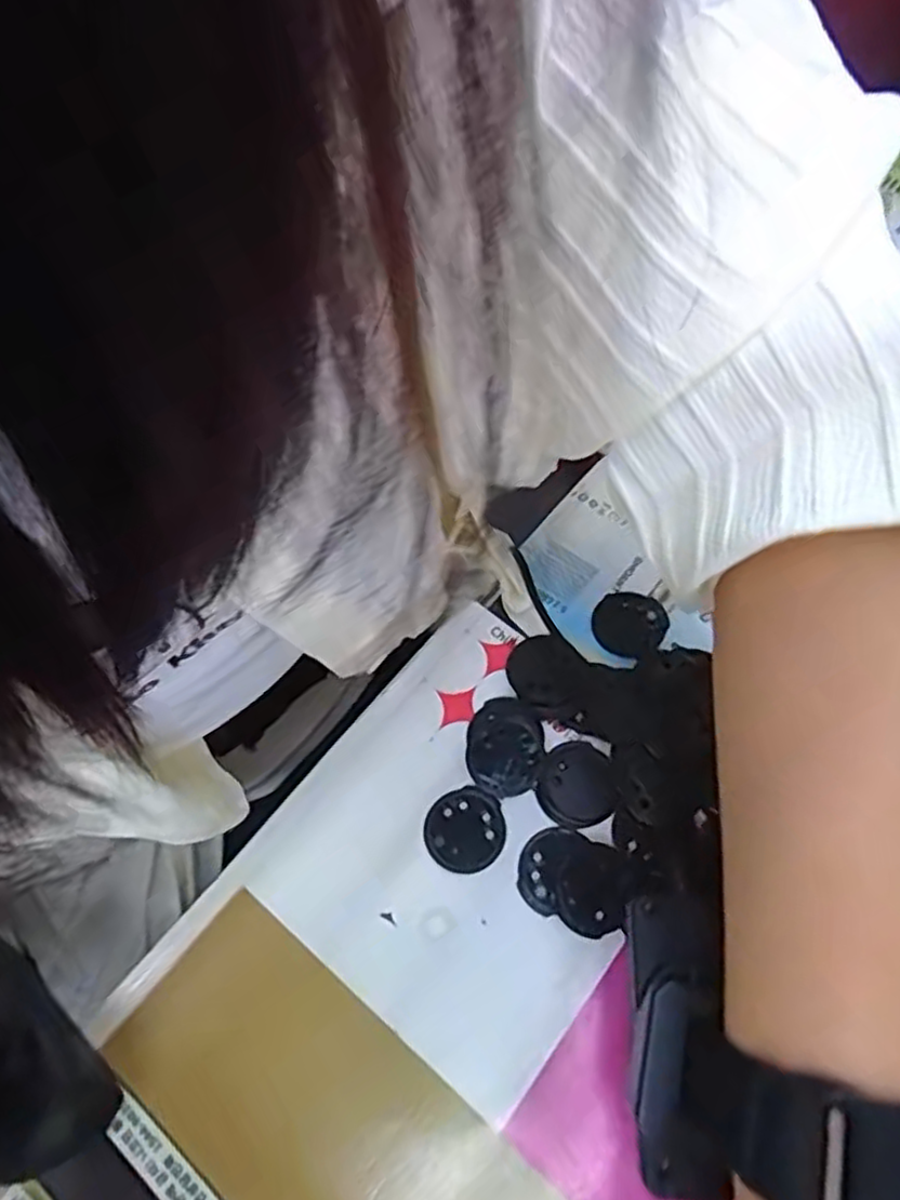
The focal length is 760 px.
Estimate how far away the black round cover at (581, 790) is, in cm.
28.7
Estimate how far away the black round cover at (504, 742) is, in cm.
29.5
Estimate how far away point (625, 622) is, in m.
0.316
